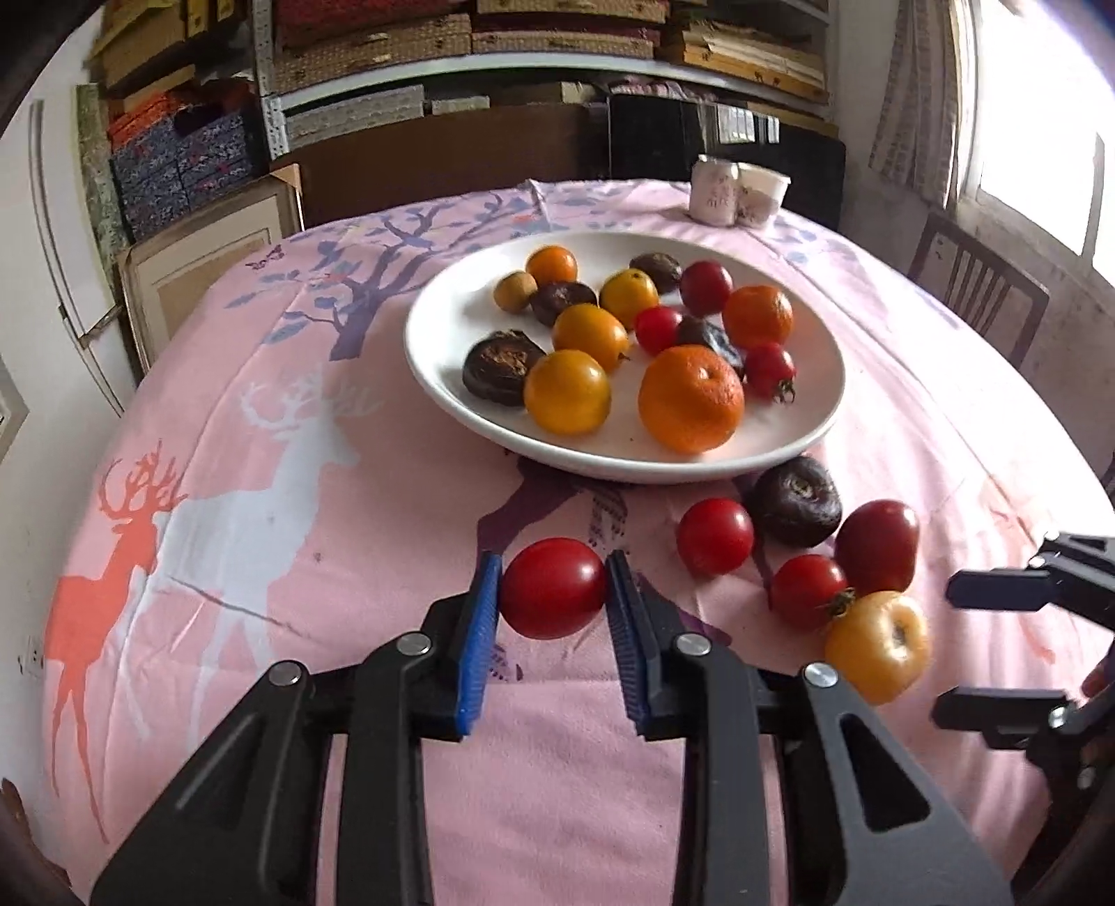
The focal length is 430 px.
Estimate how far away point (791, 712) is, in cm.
6.4
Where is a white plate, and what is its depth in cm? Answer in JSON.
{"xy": [446, 327], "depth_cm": 24.1}
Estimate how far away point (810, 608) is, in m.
0.121
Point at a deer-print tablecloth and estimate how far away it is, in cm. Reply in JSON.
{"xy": [208, 488], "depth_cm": 17.8}
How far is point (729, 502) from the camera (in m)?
0.148
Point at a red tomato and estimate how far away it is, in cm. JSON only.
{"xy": [553, 587], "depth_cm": 11.3}
